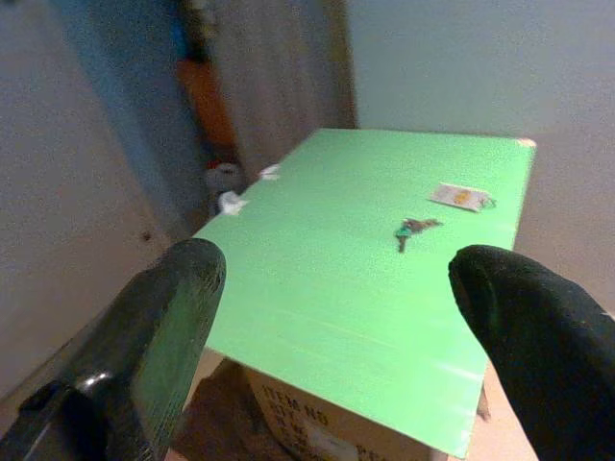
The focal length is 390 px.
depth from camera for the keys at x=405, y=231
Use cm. approx. 52.3 cm
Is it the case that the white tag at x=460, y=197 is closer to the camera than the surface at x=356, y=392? no
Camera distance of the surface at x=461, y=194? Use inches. approx. 22.2 in
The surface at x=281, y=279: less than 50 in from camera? yes
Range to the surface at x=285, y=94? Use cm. approx. 96.1 cm
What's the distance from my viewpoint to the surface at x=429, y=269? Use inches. approx. 18.5 in
